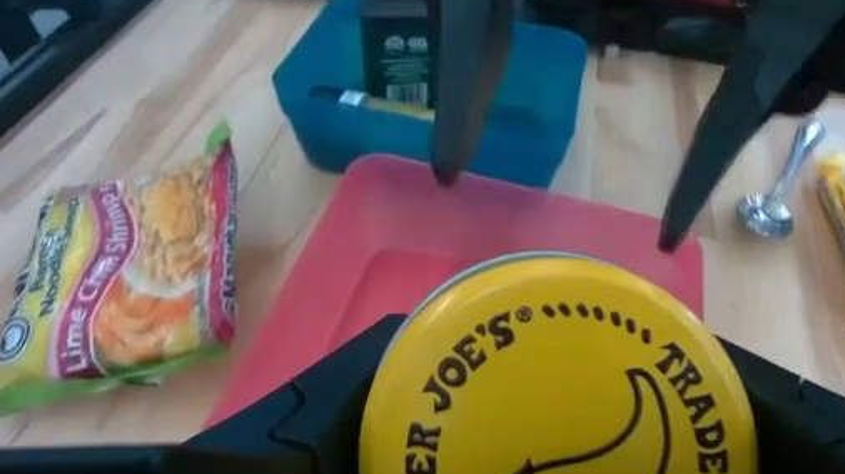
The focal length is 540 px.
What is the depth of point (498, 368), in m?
0.06
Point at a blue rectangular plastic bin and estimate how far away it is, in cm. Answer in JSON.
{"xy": [341, 131], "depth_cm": 33.5}
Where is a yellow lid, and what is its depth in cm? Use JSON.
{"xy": [556, 419], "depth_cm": 6.3}
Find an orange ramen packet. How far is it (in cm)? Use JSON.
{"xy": [122, 307], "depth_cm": 24.7}
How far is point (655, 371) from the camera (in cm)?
6.3
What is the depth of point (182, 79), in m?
0.42
